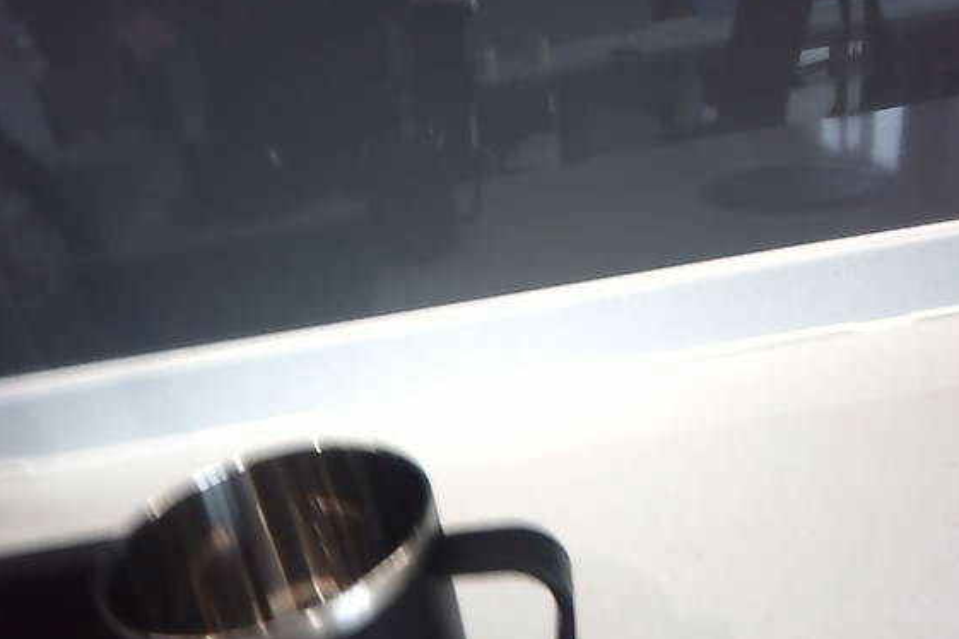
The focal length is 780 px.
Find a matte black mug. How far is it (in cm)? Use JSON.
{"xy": [279, 598], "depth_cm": 23.8}
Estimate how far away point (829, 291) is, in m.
0.485
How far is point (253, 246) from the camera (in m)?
0.478
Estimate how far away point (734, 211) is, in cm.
48.4
